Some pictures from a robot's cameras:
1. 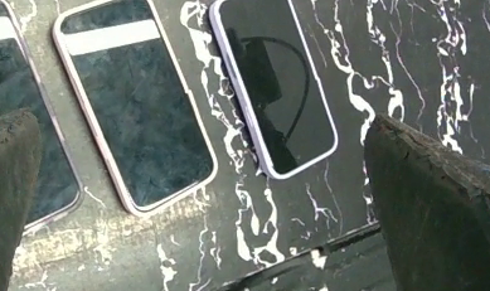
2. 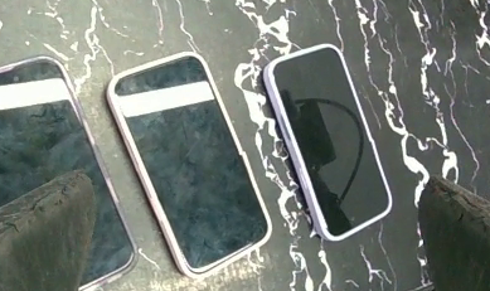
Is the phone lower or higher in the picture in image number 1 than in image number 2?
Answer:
Higher
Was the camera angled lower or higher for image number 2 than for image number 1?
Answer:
Higher
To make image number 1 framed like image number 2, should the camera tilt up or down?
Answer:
Up
